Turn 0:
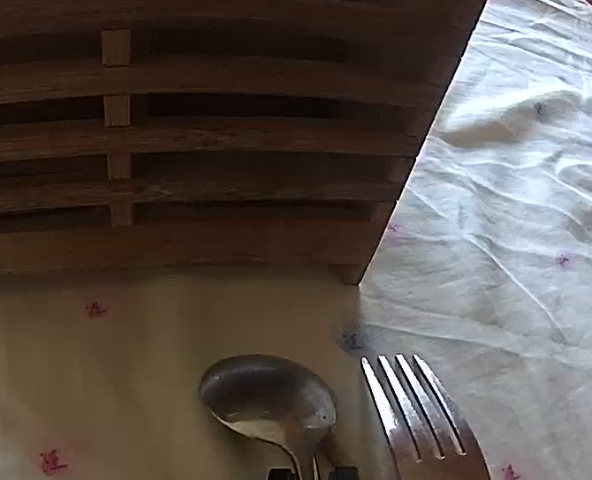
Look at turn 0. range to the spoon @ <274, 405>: 5.1 inches
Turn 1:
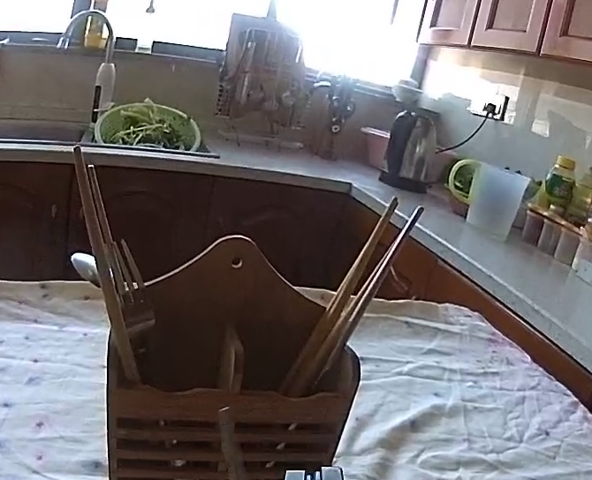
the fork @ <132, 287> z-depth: 12.3 inches
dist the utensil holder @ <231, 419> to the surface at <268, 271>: 3.8 inches
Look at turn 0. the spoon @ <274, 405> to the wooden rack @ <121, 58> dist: 3.5 inches
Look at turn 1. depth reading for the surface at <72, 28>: 62.2 inches
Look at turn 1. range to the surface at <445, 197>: 62.3 inches
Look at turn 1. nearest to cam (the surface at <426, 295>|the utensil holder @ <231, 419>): the utensil holder @ <231, 419>
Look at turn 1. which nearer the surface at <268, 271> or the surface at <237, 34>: the surface at <268, 271>
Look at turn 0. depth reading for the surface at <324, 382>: 5.5 inches
